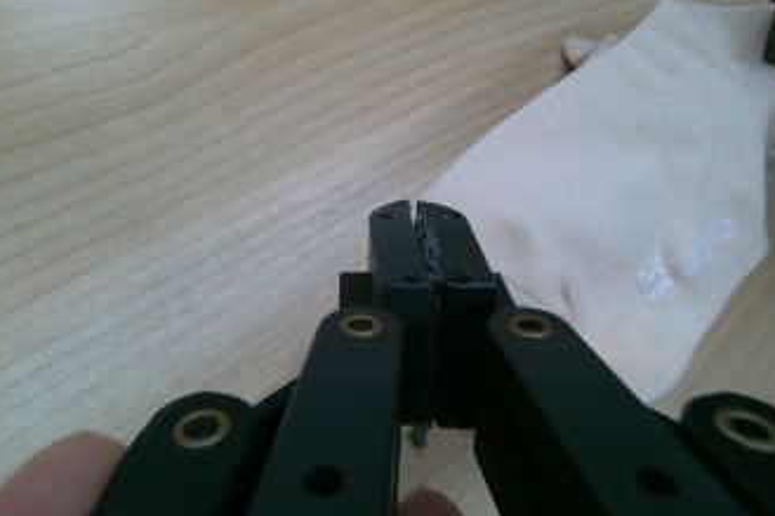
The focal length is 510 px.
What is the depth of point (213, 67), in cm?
14.8
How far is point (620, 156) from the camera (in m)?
0.13
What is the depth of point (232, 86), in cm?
14.7
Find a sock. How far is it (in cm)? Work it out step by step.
Pixel: (606, 189)
Edge pixels: (566, 78), (754, 263)
Apparent size = sqrt((754 - 566)^2 + (263 - 78)^2) = 264 px
Real size ≈ 7.2 cm
Depth = focal length * real size / apparent size = 510 * 7.2 / 264 = 13.9 cm
